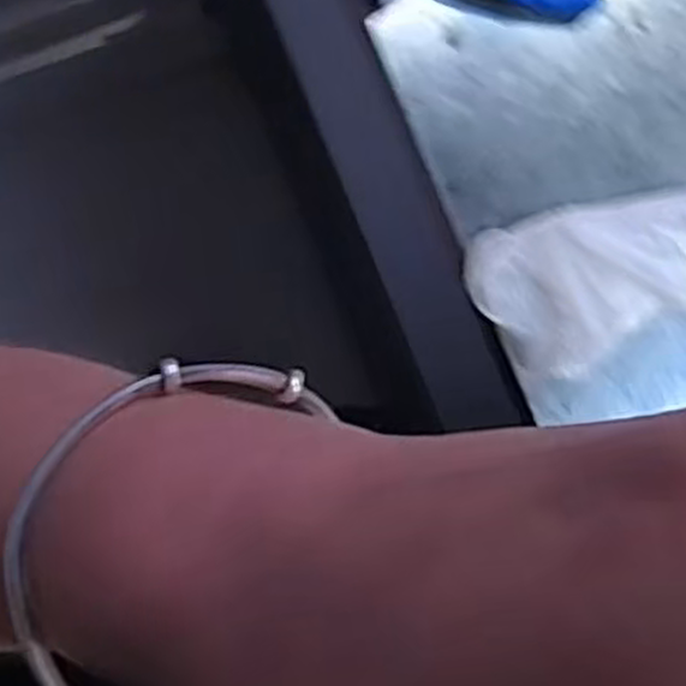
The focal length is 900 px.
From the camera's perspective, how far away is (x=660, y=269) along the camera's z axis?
1.877ft

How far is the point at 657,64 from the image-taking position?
579mm

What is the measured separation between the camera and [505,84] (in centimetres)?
55.3

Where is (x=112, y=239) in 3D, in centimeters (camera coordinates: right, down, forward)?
(-38.4, -17.7, 146.4)

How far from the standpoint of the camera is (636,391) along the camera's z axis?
58.1 cm

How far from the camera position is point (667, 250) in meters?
0.570

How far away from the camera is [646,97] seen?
577mm

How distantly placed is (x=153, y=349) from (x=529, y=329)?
1.066 metres

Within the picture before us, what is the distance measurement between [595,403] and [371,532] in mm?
458

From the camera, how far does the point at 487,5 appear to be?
54.0cm

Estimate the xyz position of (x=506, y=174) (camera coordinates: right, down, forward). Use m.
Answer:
(0.101, -0.107, 0.558)

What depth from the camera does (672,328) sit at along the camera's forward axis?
580 mm

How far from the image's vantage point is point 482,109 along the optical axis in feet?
1.806

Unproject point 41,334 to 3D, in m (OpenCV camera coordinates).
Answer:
(-0.497, -0.020, 1.463)
